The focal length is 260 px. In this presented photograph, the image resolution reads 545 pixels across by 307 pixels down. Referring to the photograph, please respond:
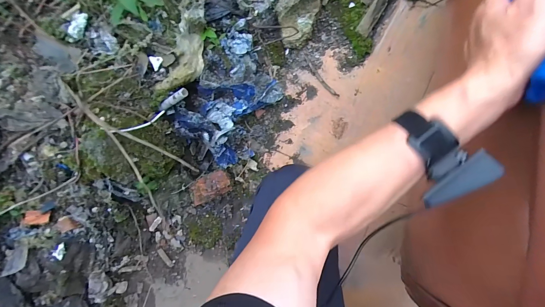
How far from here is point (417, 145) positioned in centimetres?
24.4

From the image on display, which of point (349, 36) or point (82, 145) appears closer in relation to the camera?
point (82, 145)

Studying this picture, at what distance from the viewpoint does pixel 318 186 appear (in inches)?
10.13

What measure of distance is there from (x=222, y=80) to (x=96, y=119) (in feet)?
0.93

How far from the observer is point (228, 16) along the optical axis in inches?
25.58

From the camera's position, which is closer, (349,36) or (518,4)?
(518,4)

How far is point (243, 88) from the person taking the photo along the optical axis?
0.62 metres

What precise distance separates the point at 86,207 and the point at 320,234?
1.998ft

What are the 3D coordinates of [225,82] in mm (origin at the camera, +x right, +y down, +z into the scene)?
(-112, -169, 624)

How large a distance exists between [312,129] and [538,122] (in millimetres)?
451

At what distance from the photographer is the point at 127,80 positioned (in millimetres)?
561

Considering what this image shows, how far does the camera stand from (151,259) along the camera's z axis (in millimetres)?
690

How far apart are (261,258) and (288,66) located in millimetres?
573

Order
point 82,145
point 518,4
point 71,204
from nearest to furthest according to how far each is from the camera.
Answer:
point 518,4 → point 82,145 → point 71,204

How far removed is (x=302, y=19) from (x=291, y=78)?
0.473ft

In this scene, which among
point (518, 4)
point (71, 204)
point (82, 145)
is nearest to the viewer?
point (518, 4)

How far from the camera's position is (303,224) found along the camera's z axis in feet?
0.80

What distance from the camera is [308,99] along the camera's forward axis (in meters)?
0.69

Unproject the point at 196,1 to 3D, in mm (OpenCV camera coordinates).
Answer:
(-174, -346, 603)

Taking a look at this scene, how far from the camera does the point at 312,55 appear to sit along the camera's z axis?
2.270 ft

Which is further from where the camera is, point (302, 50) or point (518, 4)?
point (302, 50)

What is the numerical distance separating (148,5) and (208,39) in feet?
0.47

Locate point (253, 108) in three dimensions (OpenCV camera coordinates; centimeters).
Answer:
(-4.5, -11.1, 64.7)
